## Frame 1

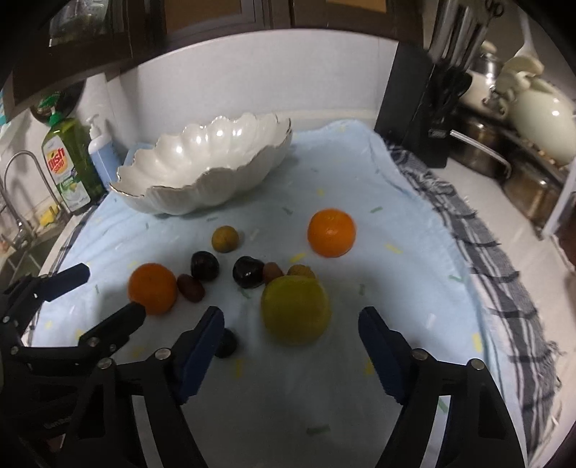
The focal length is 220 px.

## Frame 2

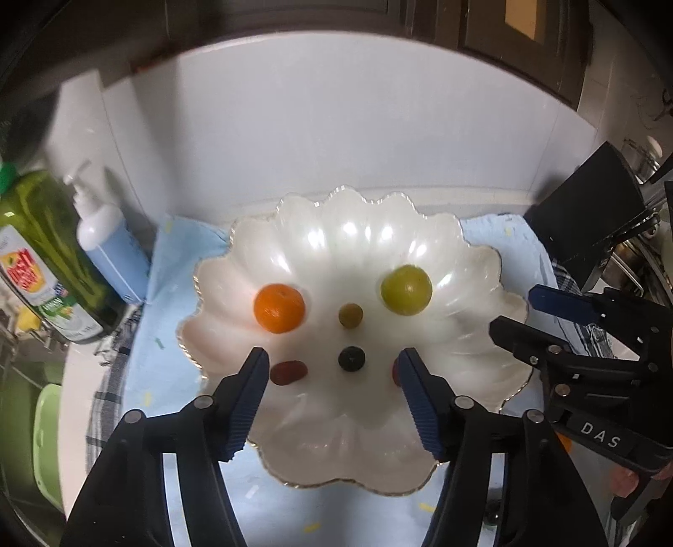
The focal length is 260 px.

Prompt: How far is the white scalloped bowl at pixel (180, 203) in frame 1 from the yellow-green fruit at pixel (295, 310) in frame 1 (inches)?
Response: around 6.6 inches

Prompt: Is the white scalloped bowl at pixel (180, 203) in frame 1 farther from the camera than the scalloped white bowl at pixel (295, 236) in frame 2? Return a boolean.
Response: false

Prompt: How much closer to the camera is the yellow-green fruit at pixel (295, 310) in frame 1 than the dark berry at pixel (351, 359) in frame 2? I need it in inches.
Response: 3.2 inches

